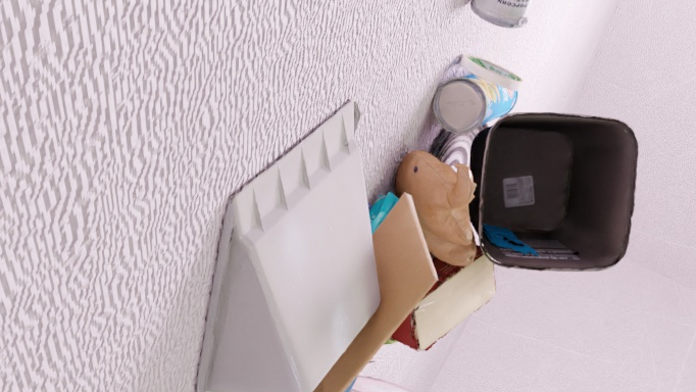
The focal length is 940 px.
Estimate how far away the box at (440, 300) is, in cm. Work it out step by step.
Edges: (478, 256), (428, 348)
Real size parallel to the image plane ~ 14.2 cm
Apparent size = sqrt((478 - 428)**2 + (348 - 256)**2) = 105 px
Distance from the camera = focal length * real size / apparent size = 940 * 14.2 / 105 = 127.1 cm
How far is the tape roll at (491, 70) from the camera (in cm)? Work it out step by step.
Edges: (459, 60), (521, 84)
Real size parallel to the image plane ~ 8.5 cm
Apparent size = sqrt((521 - 459)**2 + (84 - 60)**2) = 66 px
Distance from the camera = focal length * real size / apparent size = 940 * 8.5 / 66 = 121.1 cm
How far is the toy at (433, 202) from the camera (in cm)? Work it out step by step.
Edges: (433, 154), (433, 258)
Real size parallel to the image plane ~ 12.5 cm
Apparent size = 258 - 154 = 104 px
Distance from the camera = focal length * real size / apparent size = 940 * 12.5 / 104 = 113.0 cm
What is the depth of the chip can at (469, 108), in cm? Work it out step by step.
Edges: (435, 120), (517, 91)
Real size parallel to the image plane ~ 11.4 cm
Apparent size = sqrt((517 - 435)**2 + (120 - 91)**2) = 87 px
Distance from the camera = focal length * real size / apparent size = 940 * 11.4 / 87 = 123.2 cm
